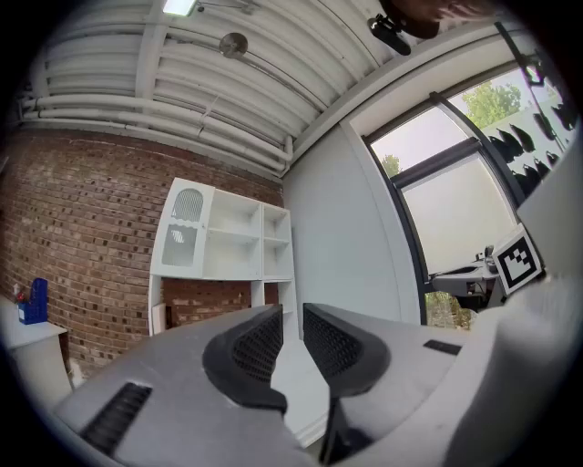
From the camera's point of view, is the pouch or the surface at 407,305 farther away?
not visible
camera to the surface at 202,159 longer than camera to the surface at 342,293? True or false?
true
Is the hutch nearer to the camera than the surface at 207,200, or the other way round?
surface at 207,200
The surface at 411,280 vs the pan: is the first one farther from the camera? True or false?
not found
